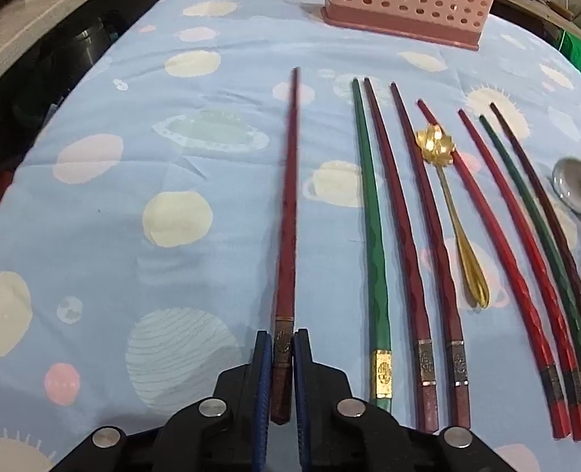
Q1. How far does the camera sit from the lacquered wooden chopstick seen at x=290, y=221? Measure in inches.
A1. 6.6 inches or so.

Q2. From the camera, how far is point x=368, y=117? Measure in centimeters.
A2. Close to 22.1 centimeters.

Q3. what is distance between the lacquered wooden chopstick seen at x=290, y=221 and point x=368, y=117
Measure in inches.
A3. Somewhere around 4.1 inches.

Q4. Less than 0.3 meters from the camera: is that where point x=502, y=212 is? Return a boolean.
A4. True

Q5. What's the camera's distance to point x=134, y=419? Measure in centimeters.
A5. Its depth is about 11.2 centimeters.

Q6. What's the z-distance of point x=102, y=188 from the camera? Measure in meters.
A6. About 0.173 meters.

